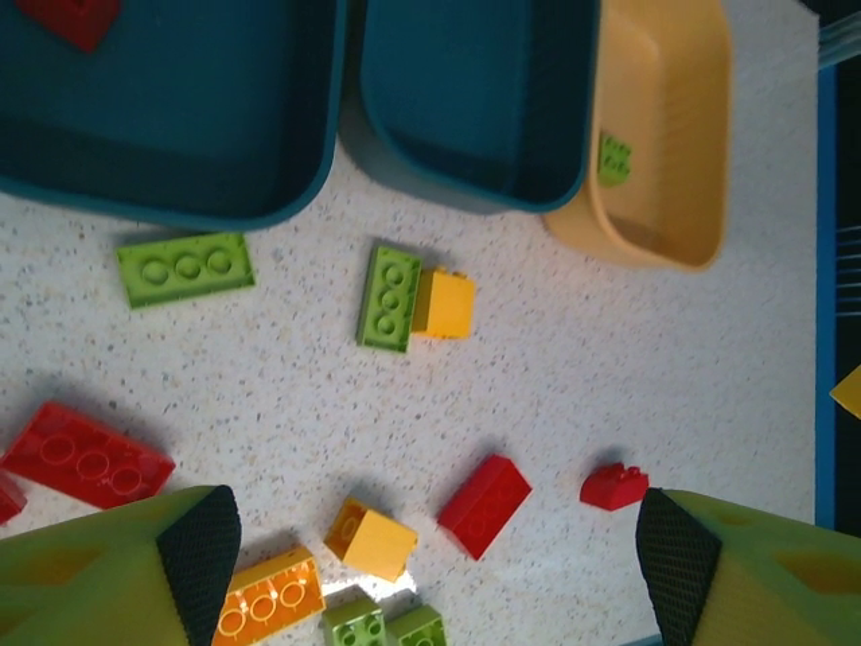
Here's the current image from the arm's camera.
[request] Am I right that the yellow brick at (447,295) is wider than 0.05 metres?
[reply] no
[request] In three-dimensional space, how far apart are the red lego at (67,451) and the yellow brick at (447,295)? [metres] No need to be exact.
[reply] Going straight from the red lego at (67,451) to the yellow brick at (447,295) covers 0.21 metres.
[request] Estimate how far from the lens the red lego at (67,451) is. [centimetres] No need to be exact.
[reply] The red lego at (67,451) has a depth from the camera of 23 centimetres.
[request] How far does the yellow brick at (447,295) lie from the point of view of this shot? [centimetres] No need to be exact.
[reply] Relative to the camera, the yellow brick at (447,295) sits at a depth of 33 centimetres.
